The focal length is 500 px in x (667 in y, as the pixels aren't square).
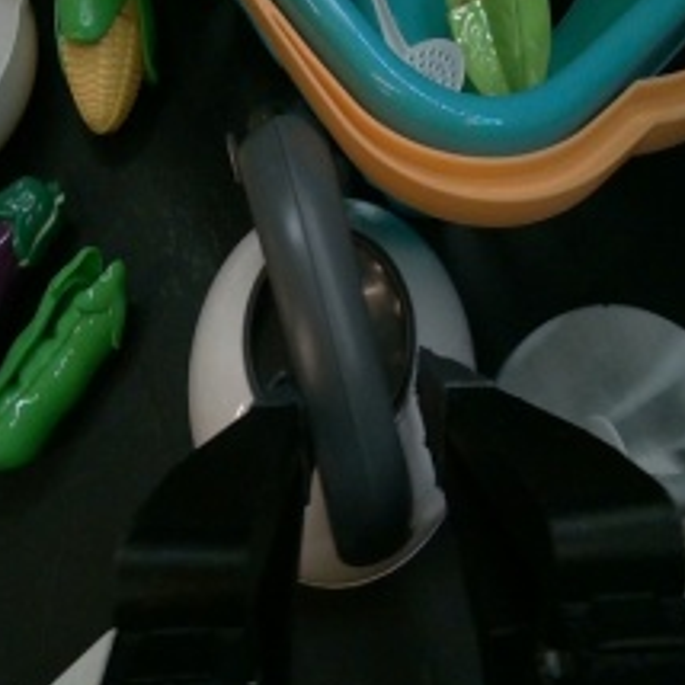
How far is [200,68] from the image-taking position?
0.765 ft

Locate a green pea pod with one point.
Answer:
(36, 376)

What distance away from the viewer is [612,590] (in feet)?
0.236

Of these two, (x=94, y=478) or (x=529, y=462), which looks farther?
(x=94, y=478)

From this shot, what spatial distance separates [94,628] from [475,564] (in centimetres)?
15.0

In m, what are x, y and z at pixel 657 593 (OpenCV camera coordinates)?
(0.045, 0.027, 0.072)

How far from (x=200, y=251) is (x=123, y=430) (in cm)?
6.3

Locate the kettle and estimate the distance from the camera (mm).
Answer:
(334,344), 111 mm

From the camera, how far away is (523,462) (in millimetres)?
85

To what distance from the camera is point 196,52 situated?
235mm

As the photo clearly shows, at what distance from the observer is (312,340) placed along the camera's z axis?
0.112 m

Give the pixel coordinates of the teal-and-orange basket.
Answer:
(542, 88)

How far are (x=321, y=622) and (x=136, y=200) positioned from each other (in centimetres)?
15.3

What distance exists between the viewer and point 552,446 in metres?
0.089

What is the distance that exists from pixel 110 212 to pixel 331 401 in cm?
15.7

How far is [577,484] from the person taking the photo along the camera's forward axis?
3.07 inches

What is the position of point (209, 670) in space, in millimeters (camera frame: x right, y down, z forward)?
(-18, 33, 69)

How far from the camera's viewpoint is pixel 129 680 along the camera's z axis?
0.068 m

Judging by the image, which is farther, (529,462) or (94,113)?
(94,113)
